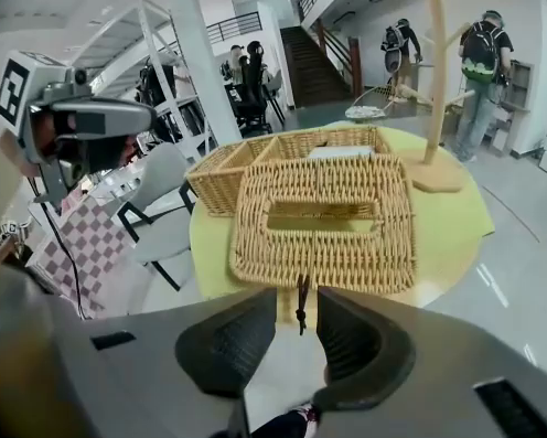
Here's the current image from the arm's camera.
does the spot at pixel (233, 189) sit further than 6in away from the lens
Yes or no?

Yes.

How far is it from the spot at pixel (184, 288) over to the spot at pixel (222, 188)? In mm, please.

1143

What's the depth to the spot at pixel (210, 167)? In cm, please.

30.6

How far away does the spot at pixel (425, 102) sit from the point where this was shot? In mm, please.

1778

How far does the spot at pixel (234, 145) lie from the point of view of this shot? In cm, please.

32.0

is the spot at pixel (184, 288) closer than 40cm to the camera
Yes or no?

No.

